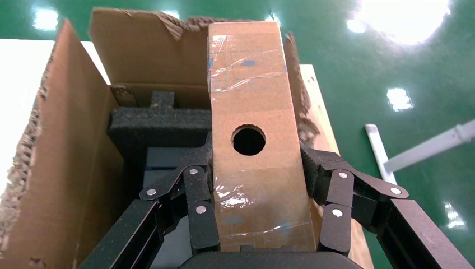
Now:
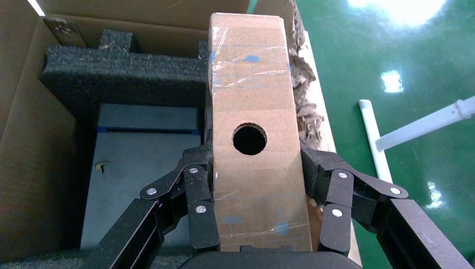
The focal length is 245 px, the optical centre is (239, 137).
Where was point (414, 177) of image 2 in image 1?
[425, 197]
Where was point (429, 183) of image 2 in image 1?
[441, 203]
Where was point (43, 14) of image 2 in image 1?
[110, 83]
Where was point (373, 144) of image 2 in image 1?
[382, 167]
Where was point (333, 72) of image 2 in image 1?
[338, 99]
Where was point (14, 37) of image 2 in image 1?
[96, 106]
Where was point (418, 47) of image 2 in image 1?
[418, 72]
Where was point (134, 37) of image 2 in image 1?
[175, 96]
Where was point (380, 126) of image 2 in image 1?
[388, 149]
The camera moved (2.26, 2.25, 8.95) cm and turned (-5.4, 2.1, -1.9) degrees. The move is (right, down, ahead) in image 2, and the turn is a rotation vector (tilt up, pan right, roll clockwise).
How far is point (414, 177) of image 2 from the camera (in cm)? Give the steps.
Same point in image 1: (425, 197)
Lens distortion: small
Corrected for the turn = (425, 197) rotated by (5.4, -2.1, 1.9) degrees = (406, 177)
Parallax in x = 406 − 414 = -8 px, too small to triangulate
Depth by eye ≈ 125.2 cm
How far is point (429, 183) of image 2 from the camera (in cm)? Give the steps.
Same point in image 1: (441, 203)
Lens distortion: small
Corrected for the turn = (441, 203) rotated by (5.4, -2.1, 1.9) degrees = (421, 183)
Parallax in x = 421 − 429 = -8 px, too small to triangulate
Depth by eye ≈ 126.3 cm
